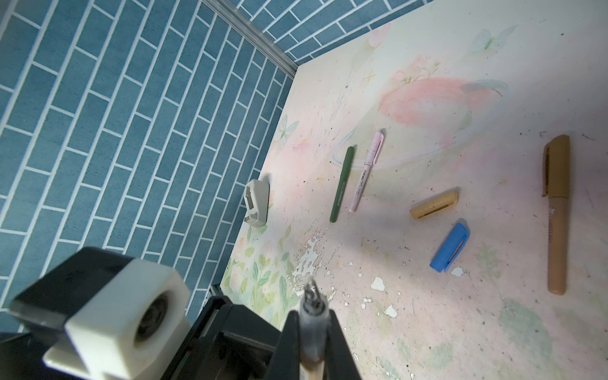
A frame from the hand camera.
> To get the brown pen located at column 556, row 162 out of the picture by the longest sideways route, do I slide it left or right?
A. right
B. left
B
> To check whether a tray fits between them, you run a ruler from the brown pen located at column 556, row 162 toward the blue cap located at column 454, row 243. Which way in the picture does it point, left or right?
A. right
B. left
B
